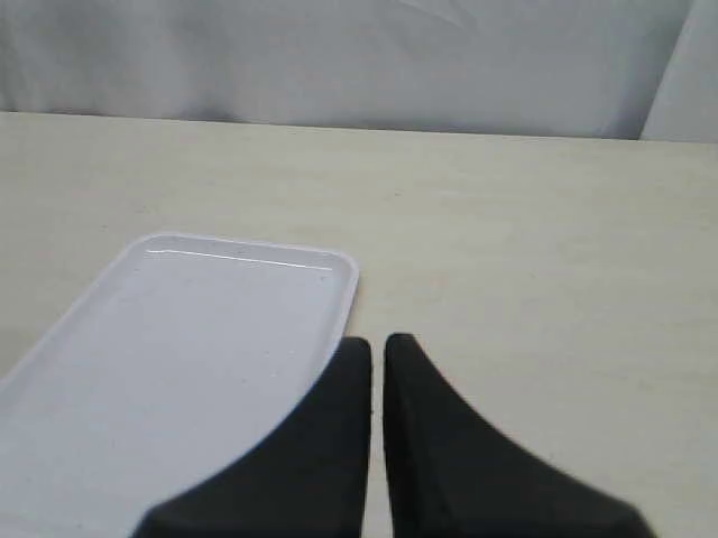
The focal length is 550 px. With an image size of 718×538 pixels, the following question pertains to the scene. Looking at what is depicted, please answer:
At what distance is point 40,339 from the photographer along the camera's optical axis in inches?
14.92

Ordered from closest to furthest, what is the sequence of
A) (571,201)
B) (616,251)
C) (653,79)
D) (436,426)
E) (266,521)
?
1. (266,521)
2. (436,426)
3. (616,251)
4. (571,201)
5. (653,79)

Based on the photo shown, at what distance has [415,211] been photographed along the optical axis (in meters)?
0.539

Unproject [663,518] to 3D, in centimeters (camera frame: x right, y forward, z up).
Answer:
(16.1, 29.3, -14.1)

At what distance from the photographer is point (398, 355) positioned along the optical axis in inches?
4.06

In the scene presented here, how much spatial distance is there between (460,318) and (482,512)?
0.366 m

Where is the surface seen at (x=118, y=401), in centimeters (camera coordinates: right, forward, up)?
(-14.9, 34.9, -9.5)

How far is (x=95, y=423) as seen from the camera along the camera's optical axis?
33.5 cm

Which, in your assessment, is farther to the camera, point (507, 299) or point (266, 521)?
point (507, 299)

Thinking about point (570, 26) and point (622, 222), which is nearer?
point (622, 222)

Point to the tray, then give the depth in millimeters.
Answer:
[169, 337], 393 millimeters

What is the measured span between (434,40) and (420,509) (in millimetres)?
654

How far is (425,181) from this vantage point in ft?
1.940

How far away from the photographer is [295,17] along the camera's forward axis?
647mm

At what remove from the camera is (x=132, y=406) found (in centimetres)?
34.6

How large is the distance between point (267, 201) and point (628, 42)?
441mm

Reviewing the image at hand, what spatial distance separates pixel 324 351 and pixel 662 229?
0.344m

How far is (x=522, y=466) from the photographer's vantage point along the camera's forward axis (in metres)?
0.066
